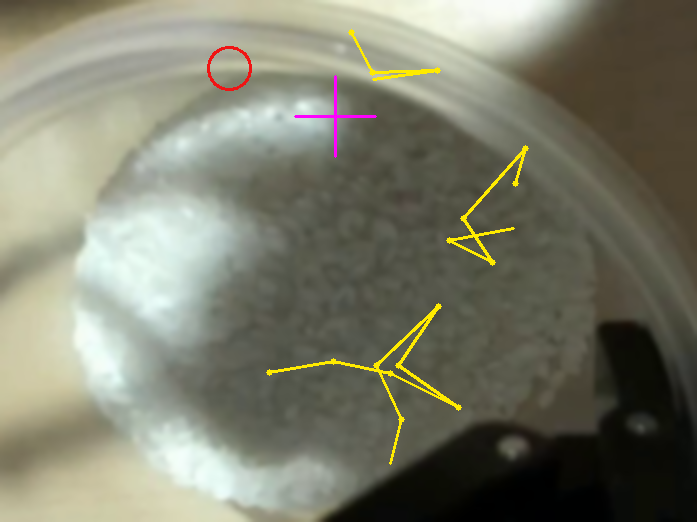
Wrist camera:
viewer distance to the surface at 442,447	0.12 m
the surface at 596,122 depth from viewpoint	0.23 m
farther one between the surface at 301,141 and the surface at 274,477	The surface at 274,477
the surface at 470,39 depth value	0.23 m
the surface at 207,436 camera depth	0.21 m
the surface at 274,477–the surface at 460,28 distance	0.12 m
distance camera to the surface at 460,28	0.23 m
